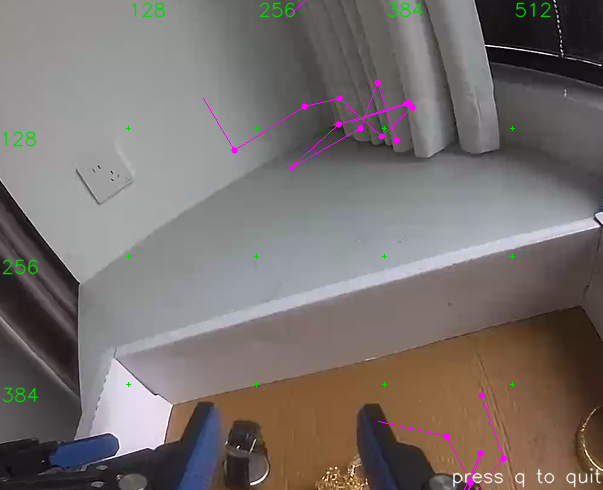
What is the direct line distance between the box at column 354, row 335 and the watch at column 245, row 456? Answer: roughly 0.138m
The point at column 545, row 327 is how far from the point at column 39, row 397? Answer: roughly 1.041m
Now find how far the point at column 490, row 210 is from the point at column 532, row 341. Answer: roughly 0.217m
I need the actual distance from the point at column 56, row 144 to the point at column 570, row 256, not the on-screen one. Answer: roughly 0.791m
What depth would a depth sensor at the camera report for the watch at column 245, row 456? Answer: roughly 0.267m
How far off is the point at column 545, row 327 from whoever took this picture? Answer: roughly 0.295m
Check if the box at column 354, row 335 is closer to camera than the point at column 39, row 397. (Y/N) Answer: Y
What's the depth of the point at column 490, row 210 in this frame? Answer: roughly 0.459m
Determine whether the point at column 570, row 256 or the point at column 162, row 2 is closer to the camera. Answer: the point at column 570, row 256
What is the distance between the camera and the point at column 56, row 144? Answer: roughly 0.597m
